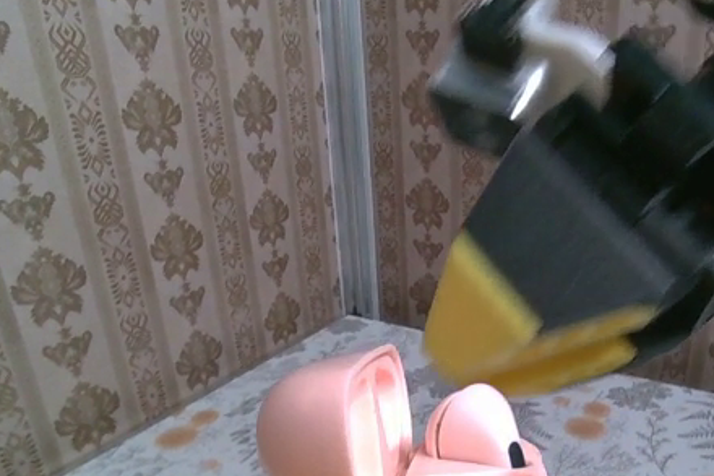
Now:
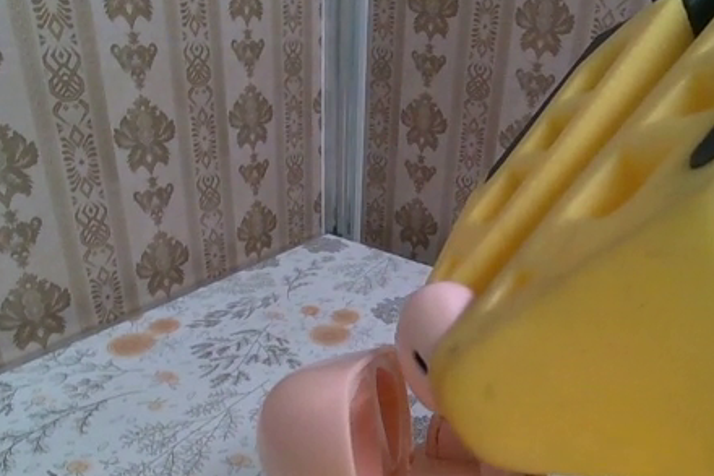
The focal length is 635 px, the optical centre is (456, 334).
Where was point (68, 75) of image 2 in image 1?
[109, 205]
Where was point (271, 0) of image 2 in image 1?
[280, 115]
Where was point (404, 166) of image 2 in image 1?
[413, 245]
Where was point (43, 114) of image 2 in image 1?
[89, 240]
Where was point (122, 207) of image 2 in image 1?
[160, 312]
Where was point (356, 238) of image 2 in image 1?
[375, 316]
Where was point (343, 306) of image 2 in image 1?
hidden
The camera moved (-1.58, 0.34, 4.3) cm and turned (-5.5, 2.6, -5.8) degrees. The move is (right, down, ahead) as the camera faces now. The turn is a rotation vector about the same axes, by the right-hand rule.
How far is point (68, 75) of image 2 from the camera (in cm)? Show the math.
Same point in image 1: (109, 205)
Lens distortion: small
Without the rotation = (109, 205) rotated by (5.5, -2.6, 5.8) degrees = (79, 98)
Disparity in y = 98 - 75 = 23 px
Pixels from centre = 98 - 334 = -236 px
Depth = (focal length * move down - pixels from centre * move ahead) / disparity = (635 * 0.34 - (-236) * 4.3) / 23 = (215.9 - (-1014.8)) / 23 = 1230.7 / 23 = 53.5 cm
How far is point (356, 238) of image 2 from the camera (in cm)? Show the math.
Same point in image 1: (375, 316)
Lens distortion: small
Without the rotation = (375, 316) rotated by (5.5, -2.6, 5.8) degrees = (350, 245)
Disparity in y = 245 - 238 = 7 px, too small to triangulate
Depth: about 91.7 cm
